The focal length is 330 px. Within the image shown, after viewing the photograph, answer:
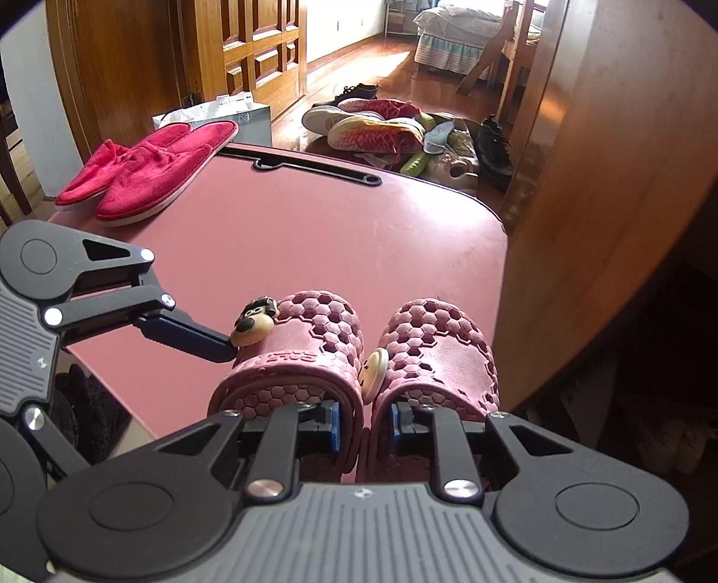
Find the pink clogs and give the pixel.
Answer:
(359, 359)

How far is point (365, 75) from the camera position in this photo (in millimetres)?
1571

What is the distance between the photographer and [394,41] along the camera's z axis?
2.596 metres

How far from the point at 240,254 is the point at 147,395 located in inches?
5.79

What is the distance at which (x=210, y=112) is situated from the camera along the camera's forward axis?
0.549 meters

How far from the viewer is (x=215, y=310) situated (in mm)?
246

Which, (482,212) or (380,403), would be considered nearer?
(380,403)

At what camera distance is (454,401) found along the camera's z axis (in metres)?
0.122

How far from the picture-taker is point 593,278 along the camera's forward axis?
0.198 metres

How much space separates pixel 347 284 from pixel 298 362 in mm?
153

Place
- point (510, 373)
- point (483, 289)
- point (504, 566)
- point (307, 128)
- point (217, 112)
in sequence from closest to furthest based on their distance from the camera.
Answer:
point (504, 566) → point (483, 289) → point (510, 373) → point (217, 112) → point (307, 128)

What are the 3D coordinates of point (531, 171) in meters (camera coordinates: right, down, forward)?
(0.294, -0.242, 0.488)

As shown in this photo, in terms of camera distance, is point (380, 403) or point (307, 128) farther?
point (307, 128)

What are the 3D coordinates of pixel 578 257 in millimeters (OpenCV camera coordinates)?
(173, -43, 224)

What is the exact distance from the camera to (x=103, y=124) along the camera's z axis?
414mm

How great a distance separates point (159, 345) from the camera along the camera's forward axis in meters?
0.222

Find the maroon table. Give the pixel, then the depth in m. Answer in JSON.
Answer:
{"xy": [314, 238], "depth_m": 0.301}

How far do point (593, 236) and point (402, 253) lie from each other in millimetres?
166

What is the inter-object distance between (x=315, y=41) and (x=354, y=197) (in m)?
1.869
